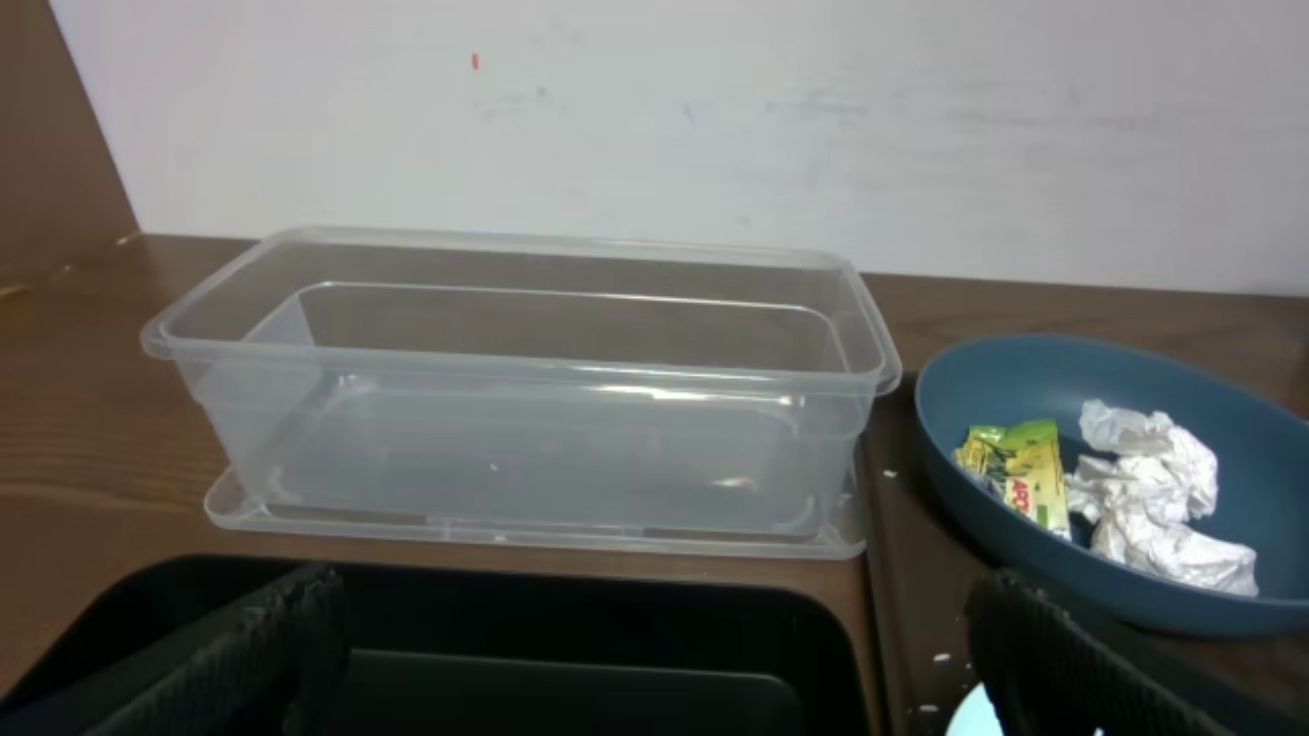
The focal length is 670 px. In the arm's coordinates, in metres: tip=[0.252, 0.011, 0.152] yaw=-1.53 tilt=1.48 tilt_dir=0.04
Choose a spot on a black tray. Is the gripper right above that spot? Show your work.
Black tray: at (498, 653)
Going straight down, the gripper lands: below the picture
Error right in the picture ≈ -0.058 m
Error up in the picture ≈ 0.102 m
Picture right, in the arm's axes = (cos(yaw), sin(yaw)) = (cos(-1.53), sin(-1.53)) = (0.041, -0.999)
Picture up, in the arm's axes = (-sin(yaw), cos(yaw)) = (0.999, 0.041)
Move = error right × picture right + error up × picture up = -0.058 × (0.041, -0.999) + 0.102 × (0.999, 0.041) = (0.100, 0.062) m
Goal = tip + move = (0.252, 0.011) + (0.100, 0.062) = (0.352, 0.073) m
Distance to move = √(0.100² + 0.062²) = 0.118 m
Lined up (within 0.02 m)? 0.118 ≥ 0.02, so no
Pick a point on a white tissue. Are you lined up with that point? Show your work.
White tissue: at (1148, 491)
Going straight down, the gripper lands: below the picture
Error right in the picture ≈ 0.234 m
Error up in the picture ≈ 0.170 m
Picture right, in the arm's axes = (cos(yaw), sin(yaw)) = (cos(-1.53), sin(-1.53)) = (0.041, -0.999)
Picture up, in the arm's axes = (-sin(yaw), cos(yaw)) = (0.999, 0.041)
Move = error right × picture right + error up × picture up = 0.234 × (0.041, -0.999) + 0.170 × (0.999, 0.041) = (0.179, -0.227) m
Goal = tip + move = (0.252, 0.011) + (0.179, -0.227) = (0.431, -0.216) m
Distance to move = √(0.179² + (-0.227)²) = 0.289 m
Lined up (within 0.02 m)? 0.289 ≥ 0.02, so no
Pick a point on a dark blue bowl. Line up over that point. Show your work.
Dark blue bowl: at (1015, 379)
Going straight down, the gripper lands: below the picture
Error right in the picture ≈ 0.225 m
Error up in the picture ≈ 0.282 m
Picture right, in the arm's axes = (cos(yaw), sin(yaw)) = (cos(-1.53), sin(-1.53)) = (0.041, -0.999)
Picture up, in the arm's axes = (-sin(yaw), cos(yaw)) = (0.999, 0.041)
Move = error right × picture right + error up × picture up = 0.225 × (0.041, -0.999) + 0.282 × (0.999, 0.041) = (0.291, -0.213) m
Goal = tip + move = (0.252, 0.011) + (0.291, -0.213) = (0.543, -0.202) m
Distance to move = √(0.291² + (-0.213)²) = 0.361 m
Lined up before moving (within 0.02 m)? 0.361 ≥ 0.02, so no
